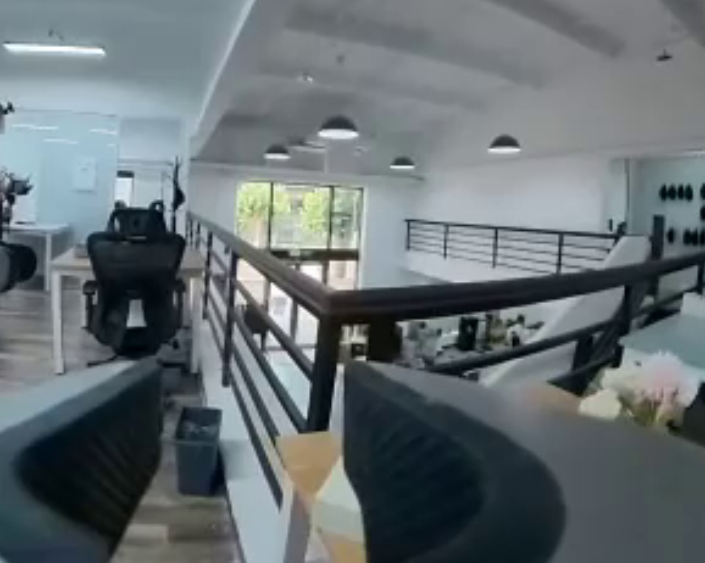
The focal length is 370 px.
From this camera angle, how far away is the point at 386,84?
5.800 m

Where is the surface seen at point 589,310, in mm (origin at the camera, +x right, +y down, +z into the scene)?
(2717, 431, 4203)

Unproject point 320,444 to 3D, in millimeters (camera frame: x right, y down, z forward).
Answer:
(-53, 328, 746)

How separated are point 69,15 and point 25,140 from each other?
6.139 ft

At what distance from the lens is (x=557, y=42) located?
4553mm

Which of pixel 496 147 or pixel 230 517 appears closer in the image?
pixel 230 517

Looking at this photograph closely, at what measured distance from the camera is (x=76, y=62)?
3498 millimetres

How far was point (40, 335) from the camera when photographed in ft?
7.841

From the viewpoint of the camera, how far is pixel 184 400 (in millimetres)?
2065

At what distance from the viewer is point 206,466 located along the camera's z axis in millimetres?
1359

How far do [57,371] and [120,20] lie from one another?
442.1 cm

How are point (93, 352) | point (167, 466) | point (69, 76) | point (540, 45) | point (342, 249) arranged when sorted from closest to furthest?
1. point (167, 466)
2. point (93, 352)
3. point (69, 76)
4. point (540, 45)
5. point (342, 249)

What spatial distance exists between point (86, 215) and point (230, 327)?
3720 millimetres

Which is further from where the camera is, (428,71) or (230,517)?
(428,71)

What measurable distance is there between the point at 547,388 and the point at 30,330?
3.476m

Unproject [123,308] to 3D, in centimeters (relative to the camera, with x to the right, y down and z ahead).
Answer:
(-119.4, 19.6, 174.3)

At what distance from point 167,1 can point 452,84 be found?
511.2cm

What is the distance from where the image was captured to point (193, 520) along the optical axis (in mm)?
1274

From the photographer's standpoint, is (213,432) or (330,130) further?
(330,130)

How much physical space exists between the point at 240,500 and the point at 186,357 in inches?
50.80

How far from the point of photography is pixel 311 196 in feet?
23.336

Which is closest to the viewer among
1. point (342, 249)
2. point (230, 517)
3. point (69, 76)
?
point (230, 517)

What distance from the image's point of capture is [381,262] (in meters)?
8.096
